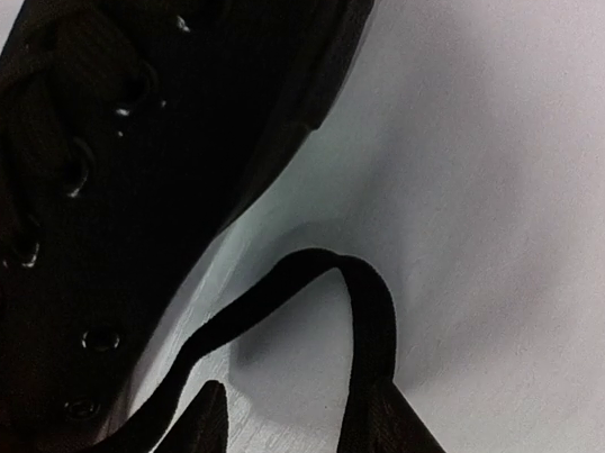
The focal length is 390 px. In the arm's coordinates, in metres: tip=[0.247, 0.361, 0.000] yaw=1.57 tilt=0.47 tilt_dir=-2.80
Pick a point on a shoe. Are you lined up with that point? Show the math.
Shoe: pixel (173, 61)
Where the gripper would land: (309, 387)
Error right in the picture ≈ -0.013 m
Error up in the picture ≈ 0.073 m
Picture right, in the arm's axes = (cos(yaw), sin(yaw)) = (cos(1.57), sin(1.57)) = (0.001, 1.000)
Picture up, in the arm's axes = (-sin(yaw), cos(yaw)) = (-1.000, 0.001)
Move = error right × picture right + error up × picture up = -0.013 × (0.001, 1.000) + 0.073 × (-1.000, 0.001) = (-0.073, -0.013) m
Goal = tip + move = (0.247, 0.361) + (-0.073, -0.013) = (0.174, 0.348) m
Length of the move = √((-0.073)² + (-0.013)²) = 0.074 m
Lined up (within 0.02 m)? 0.074 ≥ 0.02, so no
